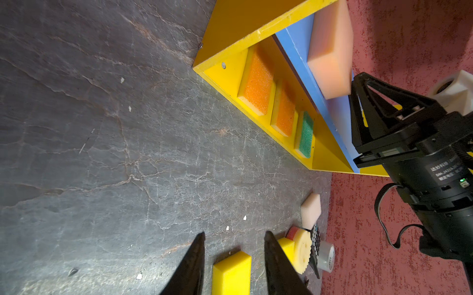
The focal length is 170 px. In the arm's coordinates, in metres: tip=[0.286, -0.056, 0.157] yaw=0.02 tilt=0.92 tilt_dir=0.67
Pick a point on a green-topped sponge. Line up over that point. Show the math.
Green-topped sponge: at (303, 146)
Going straight down, the gripper lands at: (140, 196)
Error right in the picture ≈ 0.408 m
Error up in the picture ≈ 0.064 m
Picture right, in the arm's axes = (cos(yaw), sin(yaw)) = (cos(0.02), sin(0.02)) = (1.000, 0.020)
Picture up, in the arm's axes = (-sin(yaw), cos(yaw)) = (-0.020, 1.000)
Move = error right × picture right + error up × picture up = 0.408 × (1.000, 0.020) + 0.064 × (-0.020, 1.000) = (0.407, 0.072) m
Goal = tip + move = (0.286, -0.056) + (0.407, 0.072) = (0.693, 0.016) m
Length of the move = √(0.407² + 0.072²) = 0.413 m
Already lined up (within 0.02 m)? 0.413 ≥ 0.02, so no
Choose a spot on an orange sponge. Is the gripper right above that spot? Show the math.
Orange sponge: at (257, 85)
Going straight down, the gripper lands at: (140, 196)
Error right in the picture ≈ 0.183 m
Error up in the picture ≈ 0.165 m
Picture right, in the arm's axes = (cos(yaw), sin(yaw)) = (cos(0.02), sin(0.02)) = (1.000, 0.020)
Picture up, in the arm's axes = (-sin(yaw), cos(yaw)) = (-0.020, 1.000)
Move = error right × picture right + error up × picture up = 0.183 × (1.000, 0.020) + 0.165 × (-0.020, 1.000) = (0.180, 0.169) m
Goal = tip + move = (0.286, -0.056) + (0.180, 0.169) = (0.466, 0.113) m
Length of the move = √(0.180² + 0.169²) = 0.247 m
Lined up (within 0.02 m)? 0.247 ≥ 0.02, so no
